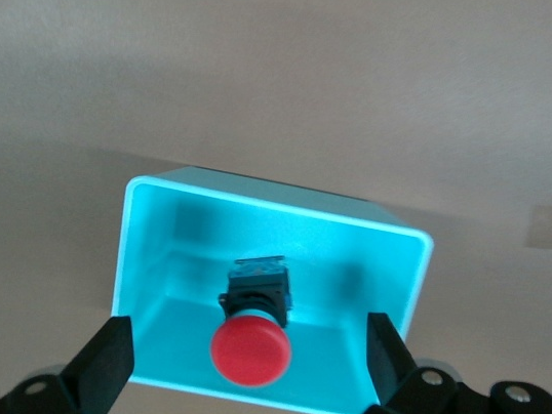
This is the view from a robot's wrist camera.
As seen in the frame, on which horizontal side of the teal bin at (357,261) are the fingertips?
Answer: Left.
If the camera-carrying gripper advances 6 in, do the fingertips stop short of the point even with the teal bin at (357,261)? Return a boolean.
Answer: False
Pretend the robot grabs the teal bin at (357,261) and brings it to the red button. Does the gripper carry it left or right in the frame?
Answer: Left.
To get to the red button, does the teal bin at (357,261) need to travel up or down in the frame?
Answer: Down.
